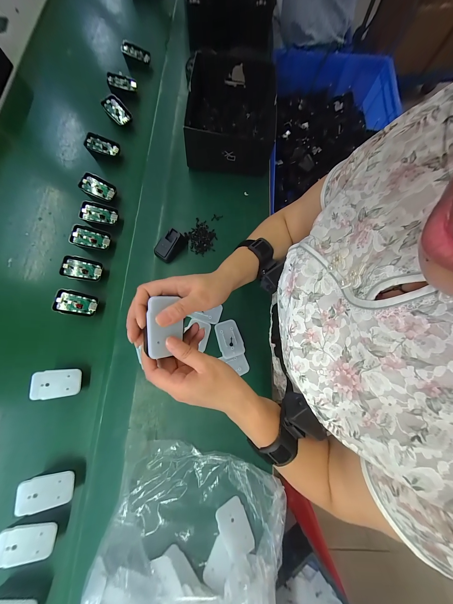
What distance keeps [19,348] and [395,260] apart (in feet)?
2.687

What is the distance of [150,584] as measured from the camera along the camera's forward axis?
28.2 centimetres

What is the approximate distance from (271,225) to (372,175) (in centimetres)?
16.7

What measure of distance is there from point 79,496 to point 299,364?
0.420 metres

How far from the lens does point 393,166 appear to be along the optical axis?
0.598 feet

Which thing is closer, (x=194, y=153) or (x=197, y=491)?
(x=197, y=491)

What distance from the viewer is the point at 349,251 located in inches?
8.22

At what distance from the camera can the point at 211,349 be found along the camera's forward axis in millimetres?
395

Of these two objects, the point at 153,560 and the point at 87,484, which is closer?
the point at 153,560

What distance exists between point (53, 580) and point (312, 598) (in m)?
0.547

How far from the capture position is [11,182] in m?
0.534

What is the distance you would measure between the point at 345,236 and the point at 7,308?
2.546 feet

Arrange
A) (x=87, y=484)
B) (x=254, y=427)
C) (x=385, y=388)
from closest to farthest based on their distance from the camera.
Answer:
(x=385, y=388) → (x=254, y=427) → (x=87, y=484)

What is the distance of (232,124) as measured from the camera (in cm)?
50.0

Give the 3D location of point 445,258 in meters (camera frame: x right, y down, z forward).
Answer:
(0.091, -0.018, 0.086)

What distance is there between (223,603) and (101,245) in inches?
22.63

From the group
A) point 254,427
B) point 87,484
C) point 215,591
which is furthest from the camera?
point 87,484

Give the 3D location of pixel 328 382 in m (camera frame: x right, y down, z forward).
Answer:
(0.106, 0.084, 0.215)

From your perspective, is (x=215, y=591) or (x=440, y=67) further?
(x=440, y=67)

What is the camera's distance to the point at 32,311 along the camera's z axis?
57.5 centimetres

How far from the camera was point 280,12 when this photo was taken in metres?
0.586

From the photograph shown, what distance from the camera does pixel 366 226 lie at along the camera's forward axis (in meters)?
0.193

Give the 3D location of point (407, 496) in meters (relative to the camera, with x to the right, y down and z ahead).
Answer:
(0.141, 0.151, 0.160)
